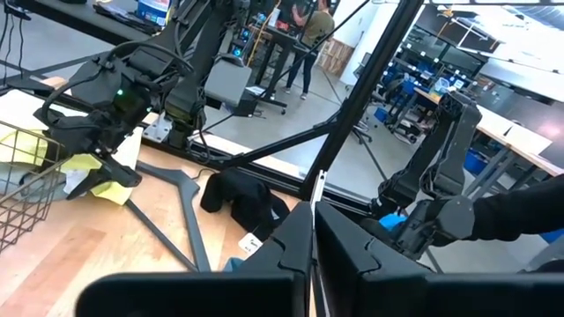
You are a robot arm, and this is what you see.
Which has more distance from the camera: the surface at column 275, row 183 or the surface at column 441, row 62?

the surface at column 441, row 62

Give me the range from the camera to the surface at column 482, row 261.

2.92 m

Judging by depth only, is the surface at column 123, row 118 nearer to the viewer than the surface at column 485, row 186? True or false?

true

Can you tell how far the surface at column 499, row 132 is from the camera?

3.69 m

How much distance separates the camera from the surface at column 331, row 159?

0.74 m

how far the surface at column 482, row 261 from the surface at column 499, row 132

1.78 m

